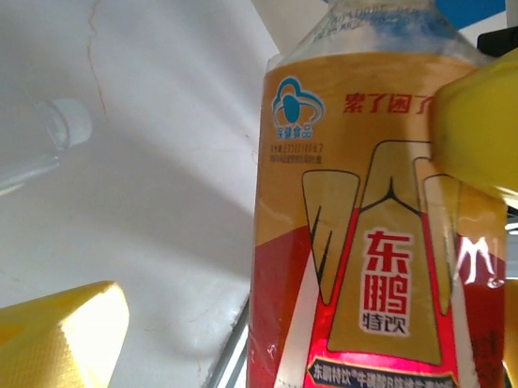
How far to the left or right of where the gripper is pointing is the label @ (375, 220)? Should be 1.2 cm to the right.
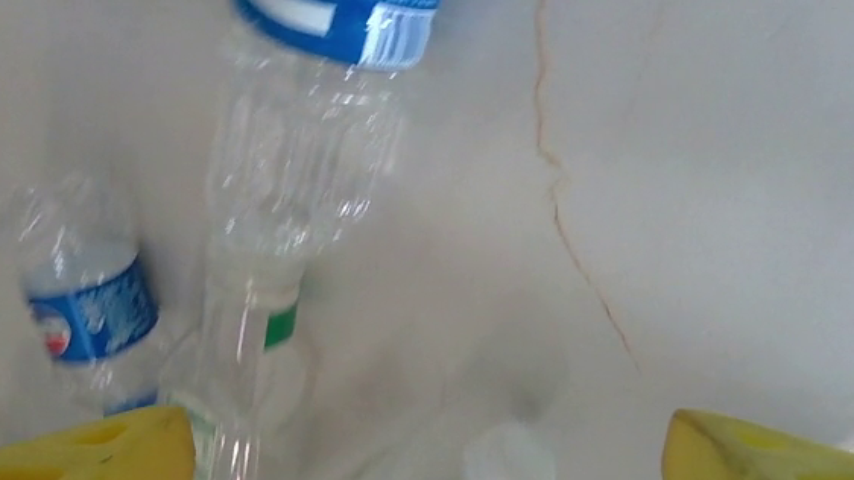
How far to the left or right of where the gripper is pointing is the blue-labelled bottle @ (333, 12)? Should be 2.6 cm to the left.
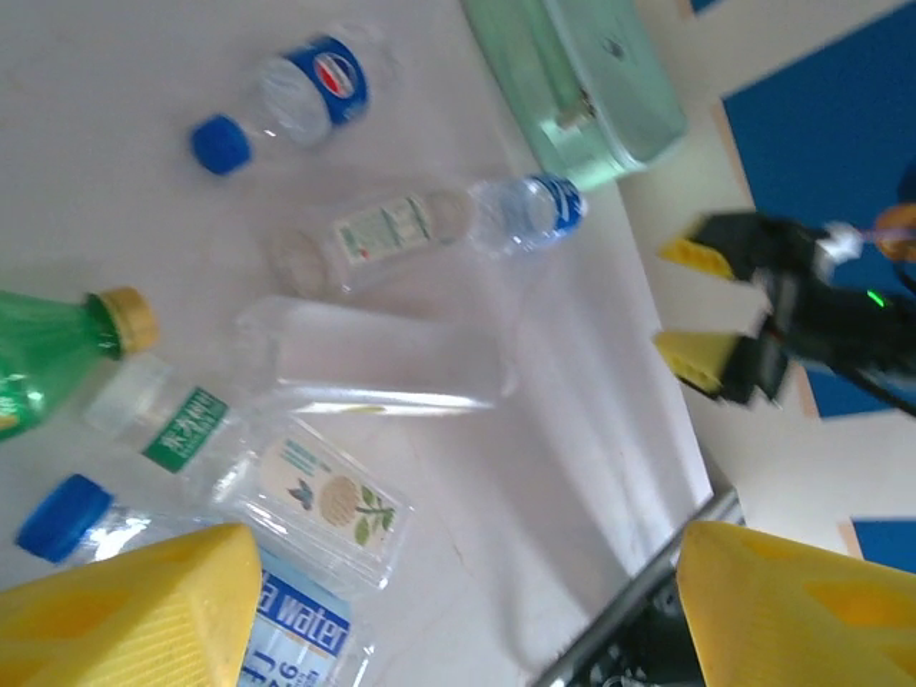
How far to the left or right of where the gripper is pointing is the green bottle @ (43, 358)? Should be 16.3 cm to the left.
